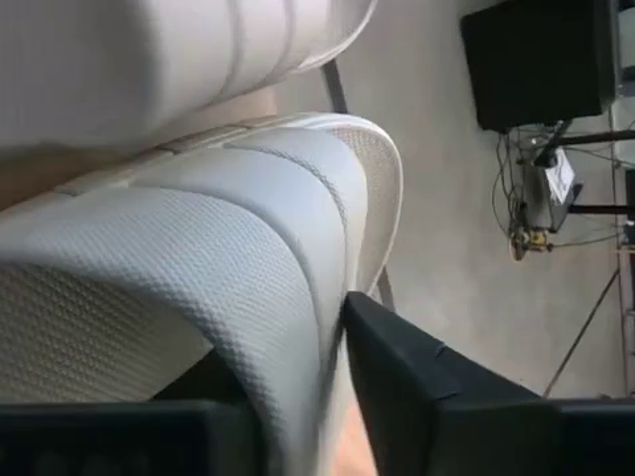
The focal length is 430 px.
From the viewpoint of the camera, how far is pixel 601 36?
6.484 ft

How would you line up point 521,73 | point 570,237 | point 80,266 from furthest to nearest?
point 570,237
point 521,73
point 80,266

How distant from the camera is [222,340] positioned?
6.6cm

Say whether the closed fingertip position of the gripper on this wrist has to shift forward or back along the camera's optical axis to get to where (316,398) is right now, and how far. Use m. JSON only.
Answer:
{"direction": "back", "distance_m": 0.023}

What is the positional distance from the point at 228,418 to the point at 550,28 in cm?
245.5

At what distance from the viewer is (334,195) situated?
11.1 cm

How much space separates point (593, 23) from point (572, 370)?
269.0cm

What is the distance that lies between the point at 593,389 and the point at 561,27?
3250 mm

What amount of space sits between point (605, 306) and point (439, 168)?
2.923 m

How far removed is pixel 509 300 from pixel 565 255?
0.982 m

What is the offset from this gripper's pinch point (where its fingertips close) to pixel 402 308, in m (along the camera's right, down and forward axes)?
(0.389, 0.309, 1.922)

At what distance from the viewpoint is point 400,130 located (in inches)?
76.39

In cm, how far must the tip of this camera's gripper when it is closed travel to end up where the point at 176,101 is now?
7.2

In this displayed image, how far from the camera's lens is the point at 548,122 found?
2.214m

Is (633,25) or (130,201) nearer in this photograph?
(130,201)

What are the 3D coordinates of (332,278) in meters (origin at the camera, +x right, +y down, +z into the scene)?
(0.003, 0.009, 0.098)

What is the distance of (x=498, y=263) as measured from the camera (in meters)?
2.678

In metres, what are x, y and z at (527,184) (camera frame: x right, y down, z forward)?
(1.358, -0.349, 2.898)

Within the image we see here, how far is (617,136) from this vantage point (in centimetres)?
271.3

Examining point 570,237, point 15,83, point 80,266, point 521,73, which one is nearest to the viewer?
point 80,266

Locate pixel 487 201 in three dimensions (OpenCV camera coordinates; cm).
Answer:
(97.2, -20.9, 255.2)

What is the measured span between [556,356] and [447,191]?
78.14 inches

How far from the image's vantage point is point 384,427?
0.080m

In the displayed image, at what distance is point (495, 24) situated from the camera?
214.7 centimetres

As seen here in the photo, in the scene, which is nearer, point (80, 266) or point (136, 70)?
point (80, 266)

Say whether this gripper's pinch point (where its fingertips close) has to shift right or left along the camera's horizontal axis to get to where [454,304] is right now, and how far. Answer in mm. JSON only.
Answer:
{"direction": "right", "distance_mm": 721}

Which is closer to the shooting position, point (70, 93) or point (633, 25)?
point (70, 93)
